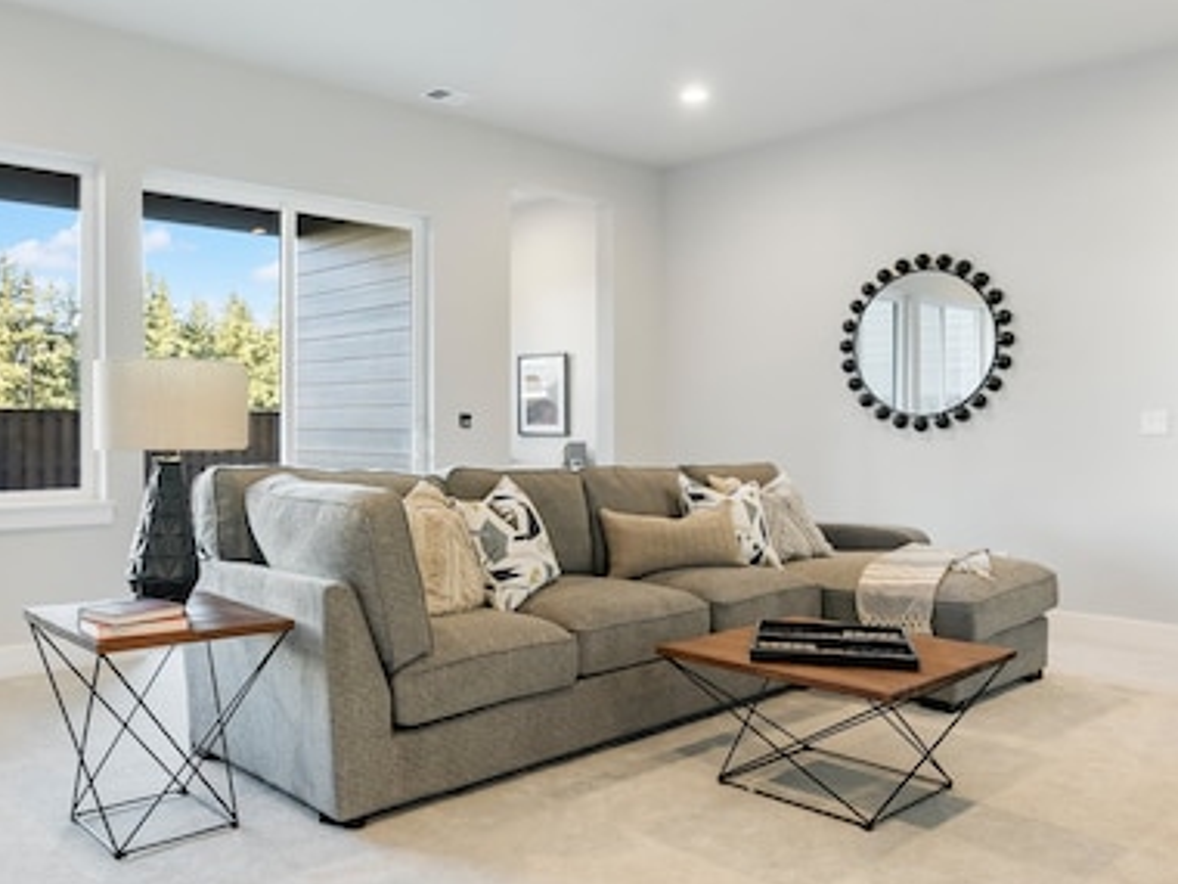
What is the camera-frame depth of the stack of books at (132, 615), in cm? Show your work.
Opposite edges: (79, 620), (186, 611)
Physical span parallel to the image plane ≈ 28.0 cm
Span in pixels = √((186 - 79)² + (620 - 611)²) = 107 px
Focal length ≈ 1060 px
Depth = focal length × physical span / span in pixels = 1060 × 28.0 / 107 = 277.4 cm
